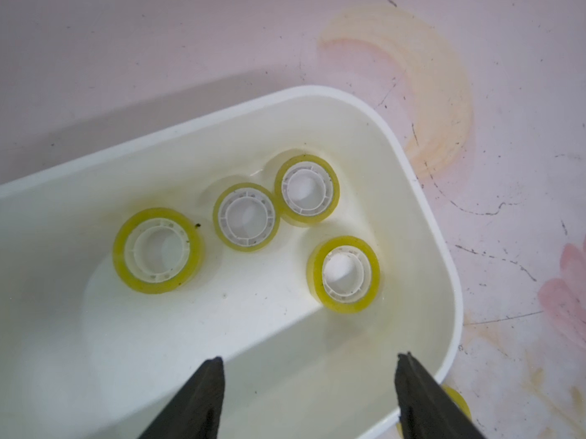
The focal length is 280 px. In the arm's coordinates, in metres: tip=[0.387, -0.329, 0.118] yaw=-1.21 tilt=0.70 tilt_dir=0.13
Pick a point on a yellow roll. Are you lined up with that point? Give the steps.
Yellow roll: at (157, 249)
Spot straight below the gripper: (283, 327)
Offset right in the image: about -0.080 m
Offset up in the image: about 0.047 m
Image right, in the arm's axes = (cos(yaw), sin(yaw)) = (cos(-1.21), sin(-1.21)) = (0.353, -0.936)
Image up, in the arm's axes = (-sin(yaw), cos(yaw)) = (0.936, 0.353)
Move = offset right * image right + offset up * image up = -0.080 * (0.353, -0.936) + 0.047 * (0.936, 0.353) = (0.016, 0.091) m
Target = tip + move = (0.387, -0.329) + (0.016, 0.091) = (0.403, -0.238) m
Distance to move = sqrt(0.016^2 + 0.091^2) = 0.092 m
Lined up (within 0.02 m)? 0.092 >= 0.02, so no
